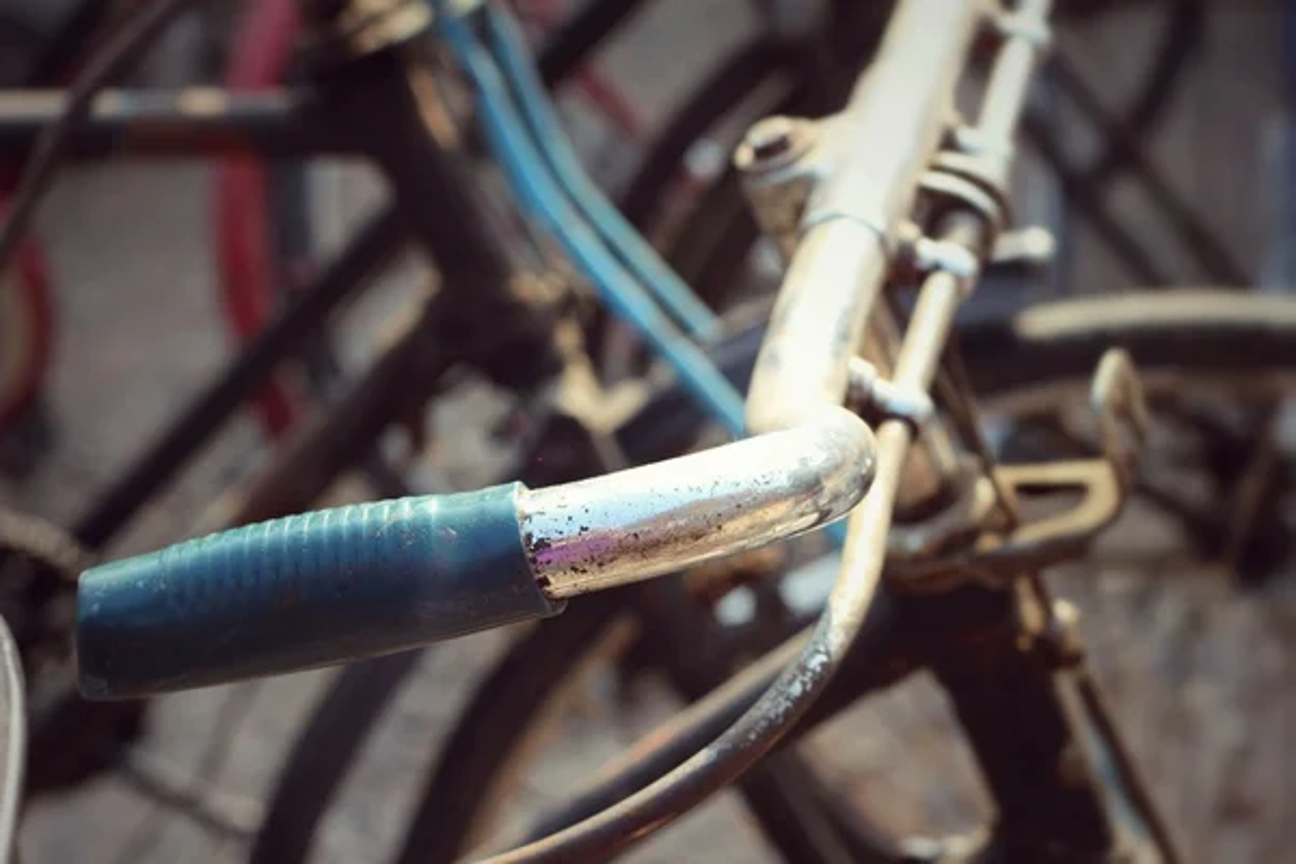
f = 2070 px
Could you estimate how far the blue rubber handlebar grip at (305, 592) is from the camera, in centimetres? 47.6 cm
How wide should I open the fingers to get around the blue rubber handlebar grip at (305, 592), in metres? 0.034 m
